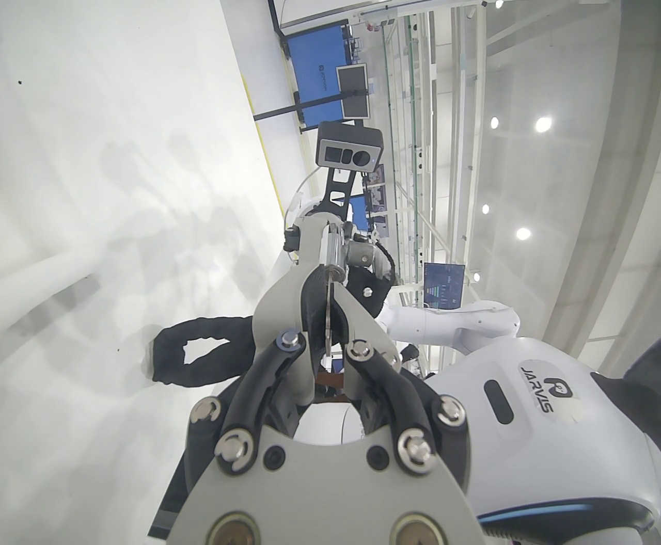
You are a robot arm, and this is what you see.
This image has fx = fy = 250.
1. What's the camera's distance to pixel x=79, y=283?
Roughly 0.19 m from the viewpoint.
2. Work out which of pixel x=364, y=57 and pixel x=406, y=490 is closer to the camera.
Pretty sure it's pixel x=406, y=490.
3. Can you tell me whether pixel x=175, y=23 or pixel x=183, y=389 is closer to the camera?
Should be pixel x=183, y=389.
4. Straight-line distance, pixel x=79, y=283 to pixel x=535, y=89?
Close to 5.13 m.
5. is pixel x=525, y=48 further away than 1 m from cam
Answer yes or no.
yes
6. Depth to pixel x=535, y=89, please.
3.17 m.
